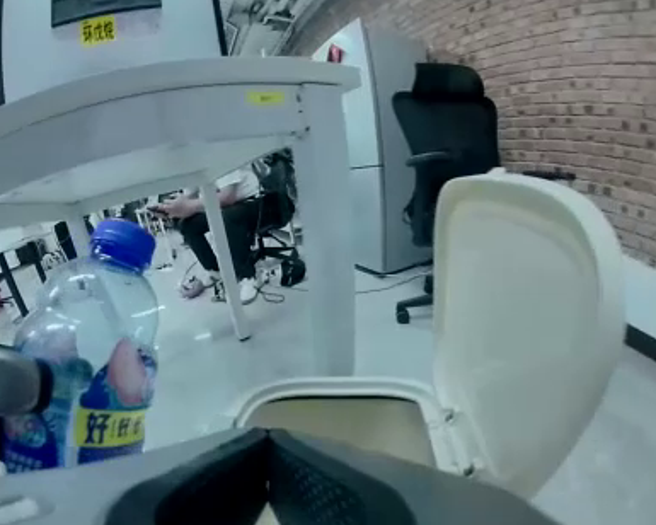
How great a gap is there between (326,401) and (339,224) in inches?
8.33

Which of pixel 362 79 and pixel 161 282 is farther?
pixel 161 282

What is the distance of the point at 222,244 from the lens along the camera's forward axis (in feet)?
3.146

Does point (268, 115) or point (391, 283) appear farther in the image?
point (391, 283)

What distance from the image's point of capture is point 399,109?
1.122 meters

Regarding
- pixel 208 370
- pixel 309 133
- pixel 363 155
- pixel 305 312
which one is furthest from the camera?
pixel 363 155

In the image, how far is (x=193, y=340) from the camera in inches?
43.33

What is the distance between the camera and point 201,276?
5.793 feet

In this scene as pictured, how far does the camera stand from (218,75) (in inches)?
7.96

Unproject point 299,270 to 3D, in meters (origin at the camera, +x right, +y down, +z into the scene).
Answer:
(-0.187, 0.049, 1.701)

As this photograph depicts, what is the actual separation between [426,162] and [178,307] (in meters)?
1.546

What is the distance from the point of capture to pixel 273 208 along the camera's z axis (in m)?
1.796

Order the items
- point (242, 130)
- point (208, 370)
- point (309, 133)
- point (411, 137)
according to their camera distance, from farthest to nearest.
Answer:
point (411, 137), point (208, 370), point (309, 133), point (242, 130)

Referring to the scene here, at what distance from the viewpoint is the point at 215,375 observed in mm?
855

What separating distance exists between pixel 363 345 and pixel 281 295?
0.672 meters

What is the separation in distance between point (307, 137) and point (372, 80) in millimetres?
1382

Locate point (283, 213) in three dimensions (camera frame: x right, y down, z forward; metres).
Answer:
(-0.318, -0.364, 1.901)

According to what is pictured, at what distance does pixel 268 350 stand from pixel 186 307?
78.9 cm

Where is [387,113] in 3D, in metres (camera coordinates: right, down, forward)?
(0.356, -0.840, 1.424)

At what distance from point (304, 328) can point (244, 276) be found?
0.612m

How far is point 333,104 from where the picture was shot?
28.1cm

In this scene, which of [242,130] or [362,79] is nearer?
[242,130]

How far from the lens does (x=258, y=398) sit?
0.269 m
